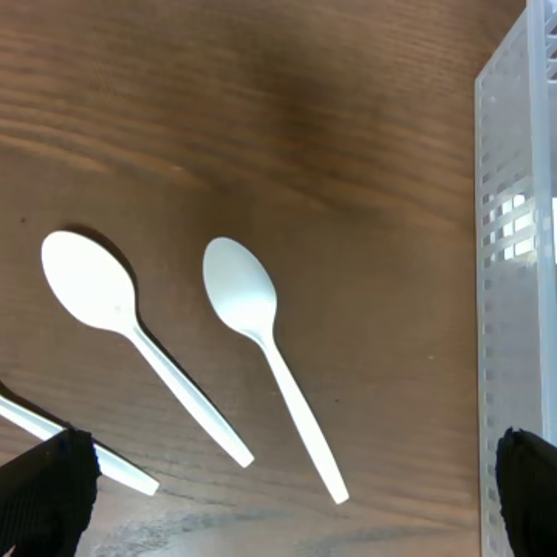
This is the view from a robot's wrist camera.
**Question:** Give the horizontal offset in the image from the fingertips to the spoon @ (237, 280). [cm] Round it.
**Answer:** 3 centimeters to the left

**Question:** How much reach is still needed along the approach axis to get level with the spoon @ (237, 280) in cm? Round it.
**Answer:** roughly 20 centimeters

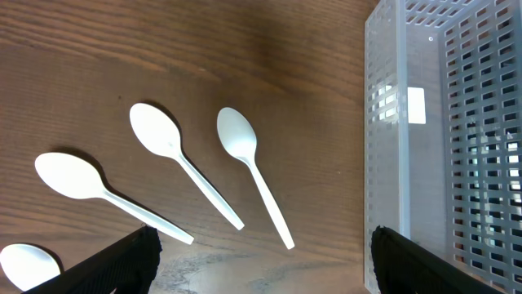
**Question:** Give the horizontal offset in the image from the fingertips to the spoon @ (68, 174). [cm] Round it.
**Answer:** 19 centimeters to the left

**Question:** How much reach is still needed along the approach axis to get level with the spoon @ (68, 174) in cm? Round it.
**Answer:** roughly 15 centimeters

